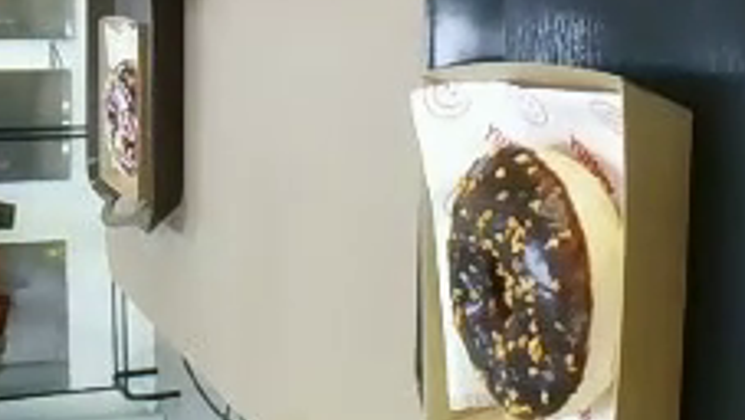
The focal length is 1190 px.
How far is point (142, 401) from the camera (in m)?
4.510
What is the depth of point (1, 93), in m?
4.168
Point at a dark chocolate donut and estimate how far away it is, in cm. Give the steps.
Location: (520, 254)
Edge pixels: (510, 145), (531, 417)
Size in pixels = √((531 - 510)² + (417 - 145)²) = 273 px
True size ≈ 9.2 cm
Distance from the camera = focal length × true size / size in pixels = 1190 × 9.2 / 273 = 40.1 cm
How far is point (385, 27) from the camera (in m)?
0.571
